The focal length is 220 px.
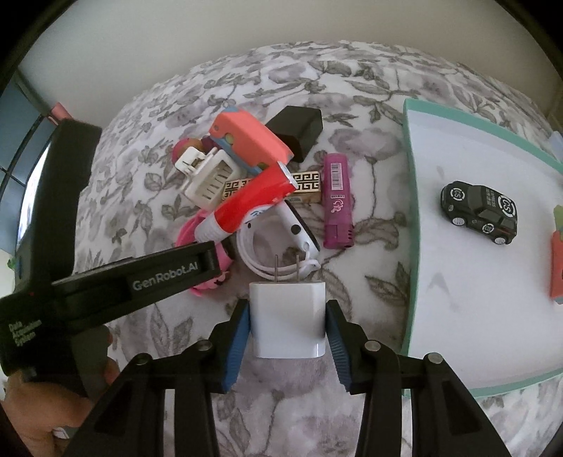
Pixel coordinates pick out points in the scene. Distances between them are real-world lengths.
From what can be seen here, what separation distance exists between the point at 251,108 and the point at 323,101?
91 millimetres

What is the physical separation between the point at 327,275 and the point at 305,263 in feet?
0.064

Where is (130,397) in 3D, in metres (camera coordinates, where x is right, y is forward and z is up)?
(-0.054, 0.047, -0.052)

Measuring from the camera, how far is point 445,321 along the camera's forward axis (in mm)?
107

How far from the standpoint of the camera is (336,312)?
0.103 metres

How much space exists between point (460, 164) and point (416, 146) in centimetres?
4.5

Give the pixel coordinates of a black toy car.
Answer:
[480, 213]

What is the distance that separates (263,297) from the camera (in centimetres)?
10.5

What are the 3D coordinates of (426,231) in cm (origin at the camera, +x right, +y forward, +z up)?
(10.0, 13.0, 1.2)

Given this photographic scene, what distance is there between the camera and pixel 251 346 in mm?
137

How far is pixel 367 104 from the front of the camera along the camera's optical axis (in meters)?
0.188

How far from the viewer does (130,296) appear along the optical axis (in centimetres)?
6.9

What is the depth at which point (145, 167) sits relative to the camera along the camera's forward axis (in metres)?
0.253

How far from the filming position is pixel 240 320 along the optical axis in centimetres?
9.5

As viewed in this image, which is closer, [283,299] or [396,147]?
[283,299]

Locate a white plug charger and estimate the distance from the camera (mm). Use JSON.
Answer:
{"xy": [287, 316], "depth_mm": 104}

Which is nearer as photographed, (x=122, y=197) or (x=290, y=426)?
(x=290, y=426)

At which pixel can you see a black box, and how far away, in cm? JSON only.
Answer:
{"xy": [299, 130], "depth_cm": 15.6}

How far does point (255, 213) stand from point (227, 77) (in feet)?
1.153

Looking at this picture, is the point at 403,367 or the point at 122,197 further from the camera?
the point at 122,197
